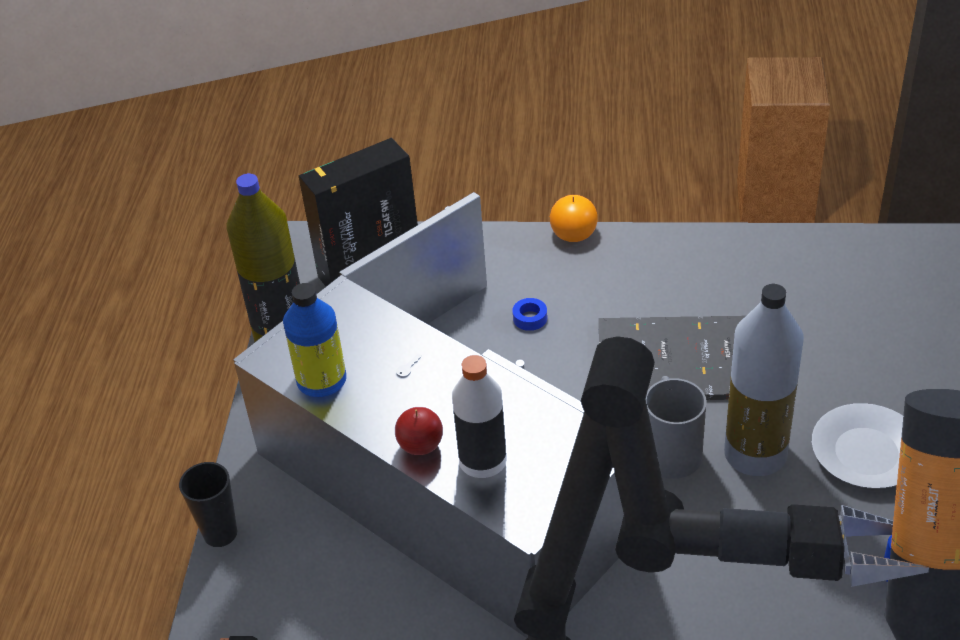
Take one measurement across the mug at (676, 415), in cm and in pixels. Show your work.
True span ≈ 13.8 cm
Edge pixels: (676, 379), (676, 478)
Span in the image = 478 - 379 = 99 px
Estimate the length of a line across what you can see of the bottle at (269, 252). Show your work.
True span ≈ 8.5 cm
Edge pixels: (235, 261), (292, 247)
Span in the image = sqrt((292 - 235)^2 + (261 - 247)^2) = 59 px
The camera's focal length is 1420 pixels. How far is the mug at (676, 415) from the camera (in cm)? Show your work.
Distance from the camera = focal length * true span / span in the image = 1420 * 13.8 / 99 = 197.9 cm
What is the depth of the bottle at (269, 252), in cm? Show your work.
Distance from the camera = focal length * true span / span in the image = 1420 * 8.5 / 59 = 204.6 cm
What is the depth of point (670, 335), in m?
2.160
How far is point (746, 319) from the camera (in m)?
1.829
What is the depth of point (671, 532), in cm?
143.6
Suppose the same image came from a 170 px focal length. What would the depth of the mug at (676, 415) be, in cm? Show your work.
Distance from the camera = focal length * true span / span in the image = 170 * 13.8 / 99 = 23.7 cm
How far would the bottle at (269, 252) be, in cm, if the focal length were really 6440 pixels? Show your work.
Distance from the camera = focal length * true span / span in the image = 6440 * 8.5 / 59 = 927.8 cm
